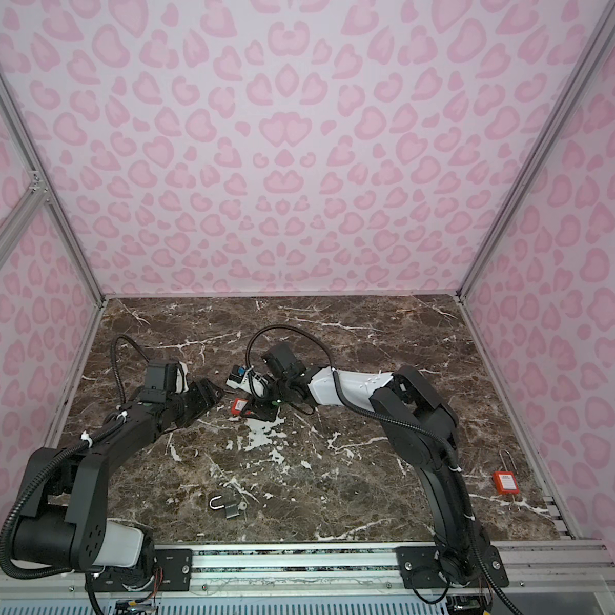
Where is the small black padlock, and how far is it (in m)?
(231, 511), 0.811 m
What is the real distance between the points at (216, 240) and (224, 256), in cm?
6.4
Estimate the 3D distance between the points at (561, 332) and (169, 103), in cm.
103.5
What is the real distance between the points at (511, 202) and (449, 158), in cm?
21.6
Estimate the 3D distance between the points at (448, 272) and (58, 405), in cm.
121.4
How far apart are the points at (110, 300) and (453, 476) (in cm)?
106.1
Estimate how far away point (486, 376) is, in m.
1.034
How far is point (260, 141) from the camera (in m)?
0.910
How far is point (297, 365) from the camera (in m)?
0.821
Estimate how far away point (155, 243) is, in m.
1.116
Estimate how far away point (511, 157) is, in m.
0.932
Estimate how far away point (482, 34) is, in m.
0.756
